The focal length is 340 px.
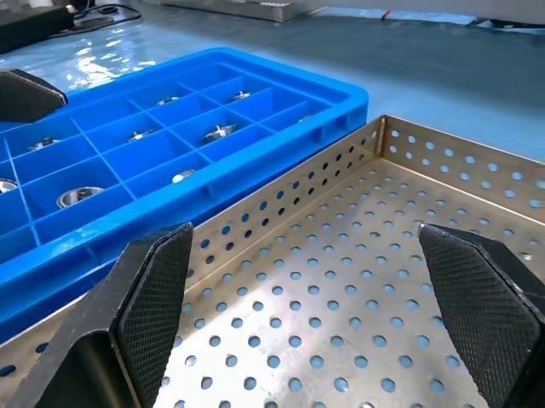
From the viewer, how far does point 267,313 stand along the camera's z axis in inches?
7.38

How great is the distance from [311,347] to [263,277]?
52 millimetres

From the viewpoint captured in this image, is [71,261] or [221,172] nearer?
[71,261]

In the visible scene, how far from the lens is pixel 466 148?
22.9cm

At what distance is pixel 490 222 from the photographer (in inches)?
8.57

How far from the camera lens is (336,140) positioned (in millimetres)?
247

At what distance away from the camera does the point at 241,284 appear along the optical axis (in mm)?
204

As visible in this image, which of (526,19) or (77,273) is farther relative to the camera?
(526,19)

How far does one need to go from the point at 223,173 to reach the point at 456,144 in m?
0.165

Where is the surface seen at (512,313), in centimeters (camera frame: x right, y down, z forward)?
(4.8, 2.1, 6.5)

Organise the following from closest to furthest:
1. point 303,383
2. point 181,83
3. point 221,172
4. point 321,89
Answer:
point 303,383 → point 221,172 → point 321,89 → point 181,83

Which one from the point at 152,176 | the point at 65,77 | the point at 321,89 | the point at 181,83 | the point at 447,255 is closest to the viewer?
the point at 447,255

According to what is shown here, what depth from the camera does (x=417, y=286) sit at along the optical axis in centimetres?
18.9

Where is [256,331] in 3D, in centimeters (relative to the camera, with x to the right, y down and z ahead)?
(-0.6, 6.9, 17.9)

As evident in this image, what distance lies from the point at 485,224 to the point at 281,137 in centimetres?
14.5

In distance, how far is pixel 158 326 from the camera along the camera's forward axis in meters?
0.074

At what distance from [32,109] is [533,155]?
0.339 meters

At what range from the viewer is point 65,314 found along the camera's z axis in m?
0.152

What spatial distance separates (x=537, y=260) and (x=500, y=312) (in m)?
0.165

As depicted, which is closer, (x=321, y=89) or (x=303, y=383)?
(x=303, y=383)

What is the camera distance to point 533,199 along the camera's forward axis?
0.210 meters

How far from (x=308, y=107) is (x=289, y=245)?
130 millimetres

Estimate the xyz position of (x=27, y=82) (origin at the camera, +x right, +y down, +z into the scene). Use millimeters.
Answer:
(-120, -61, 166)
